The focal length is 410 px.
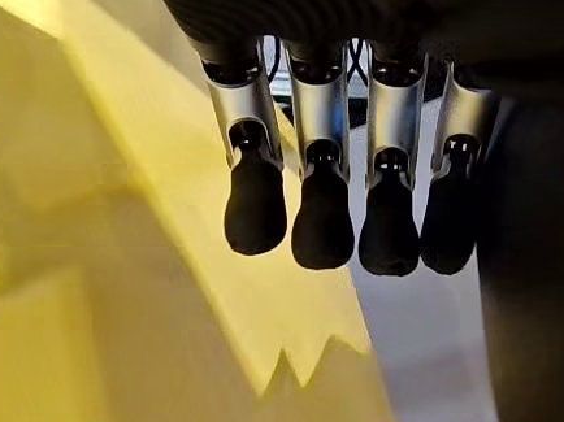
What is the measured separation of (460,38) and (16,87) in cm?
12.9

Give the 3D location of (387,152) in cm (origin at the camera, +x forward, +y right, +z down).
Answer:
(11.4, 3.0, -1.7)

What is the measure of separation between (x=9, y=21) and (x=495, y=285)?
0.502 feet

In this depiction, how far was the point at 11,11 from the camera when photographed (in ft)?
0.453

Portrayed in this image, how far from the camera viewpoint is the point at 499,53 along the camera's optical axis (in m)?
0.060

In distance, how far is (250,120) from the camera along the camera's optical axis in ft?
0.387

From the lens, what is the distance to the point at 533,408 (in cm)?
7.3

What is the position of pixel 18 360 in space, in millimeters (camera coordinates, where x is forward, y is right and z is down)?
(119, -70, 41)

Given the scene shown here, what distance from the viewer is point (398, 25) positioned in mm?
66

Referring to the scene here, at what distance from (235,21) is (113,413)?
117 mm

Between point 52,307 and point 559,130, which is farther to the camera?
point 52,307

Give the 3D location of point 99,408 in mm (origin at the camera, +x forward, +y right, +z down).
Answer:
(128, -54, 60)

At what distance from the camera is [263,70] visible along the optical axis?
11.3cm

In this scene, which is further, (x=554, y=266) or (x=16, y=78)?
(x=16, y=78)

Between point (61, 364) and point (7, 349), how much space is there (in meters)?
0.015

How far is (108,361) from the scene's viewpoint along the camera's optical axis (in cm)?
13.6

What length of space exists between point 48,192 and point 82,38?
0.187 ft

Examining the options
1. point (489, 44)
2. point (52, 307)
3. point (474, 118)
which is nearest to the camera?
point (489, 44)

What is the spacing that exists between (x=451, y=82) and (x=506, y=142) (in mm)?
21

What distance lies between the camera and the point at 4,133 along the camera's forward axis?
0.132m

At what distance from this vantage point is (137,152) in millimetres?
170

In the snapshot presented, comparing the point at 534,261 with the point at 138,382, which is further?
the point at 138,382

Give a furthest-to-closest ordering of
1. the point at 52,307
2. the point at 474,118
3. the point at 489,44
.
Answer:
the point at 52,307 > the point at 474,118 > the point at 489,44
